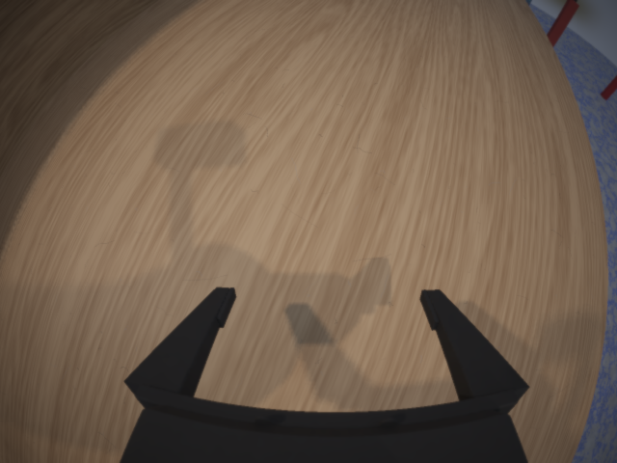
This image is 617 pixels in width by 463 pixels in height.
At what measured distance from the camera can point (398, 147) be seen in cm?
20.4

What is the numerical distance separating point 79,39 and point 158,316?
453 millimetres

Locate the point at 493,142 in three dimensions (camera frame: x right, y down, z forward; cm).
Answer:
(17.0, -8.3, 20.8)

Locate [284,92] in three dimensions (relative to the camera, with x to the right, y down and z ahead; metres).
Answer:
(-0.022, -0.125, 0.227)

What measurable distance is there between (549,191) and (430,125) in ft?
0.446

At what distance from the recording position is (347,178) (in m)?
0.195

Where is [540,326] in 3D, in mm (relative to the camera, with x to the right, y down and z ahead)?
(176, 73, 151)

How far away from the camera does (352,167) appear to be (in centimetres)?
19.8

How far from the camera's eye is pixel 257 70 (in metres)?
0.240

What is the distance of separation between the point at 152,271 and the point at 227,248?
0.192 feet

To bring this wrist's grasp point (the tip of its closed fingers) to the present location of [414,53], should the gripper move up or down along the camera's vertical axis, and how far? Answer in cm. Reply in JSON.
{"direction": "up", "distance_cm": 23.2}

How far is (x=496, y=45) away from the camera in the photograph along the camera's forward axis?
27.6 centimetres

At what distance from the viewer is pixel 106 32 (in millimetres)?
295

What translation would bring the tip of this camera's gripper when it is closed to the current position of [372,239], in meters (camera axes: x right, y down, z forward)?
(0.033, -0.025, 0.049)

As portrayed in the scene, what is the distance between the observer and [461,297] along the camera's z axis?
0.163 m

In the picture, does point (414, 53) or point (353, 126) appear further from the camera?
point (414, 53)

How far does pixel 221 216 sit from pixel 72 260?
0.478 ft

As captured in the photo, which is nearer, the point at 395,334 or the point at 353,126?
the point at 395,334

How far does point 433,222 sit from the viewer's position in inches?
7.17

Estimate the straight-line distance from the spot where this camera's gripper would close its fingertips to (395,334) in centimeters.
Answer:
6.2

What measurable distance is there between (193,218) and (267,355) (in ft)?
0.348

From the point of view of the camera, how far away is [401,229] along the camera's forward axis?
0.593 feet

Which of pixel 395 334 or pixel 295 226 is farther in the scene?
pixel 295 226
